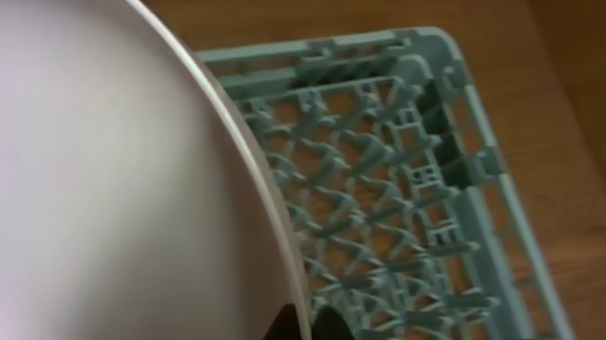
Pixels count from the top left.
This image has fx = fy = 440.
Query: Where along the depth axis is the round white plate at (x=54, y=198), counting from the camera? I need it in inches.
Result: Roughly 4.7 in from the viewpoint.
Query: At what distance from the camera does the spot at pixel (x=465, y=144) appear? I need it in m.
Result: It's roughly 0.453 m from the lens.
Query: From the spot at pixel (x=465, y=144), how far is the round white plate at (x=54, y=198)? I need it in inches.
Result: Around 16.2 in.
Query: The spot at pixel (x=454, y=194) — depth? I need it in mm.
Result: The camera is 468 mm from the spot at pixel (x=454, y=194).
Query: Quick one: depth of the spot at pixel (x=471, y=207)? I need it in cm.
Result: The spot at pixel (x=471, y=207) sits about 45.5 cm away.
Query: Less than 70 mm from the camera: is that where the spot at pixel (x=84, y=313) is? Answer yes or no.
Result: No.
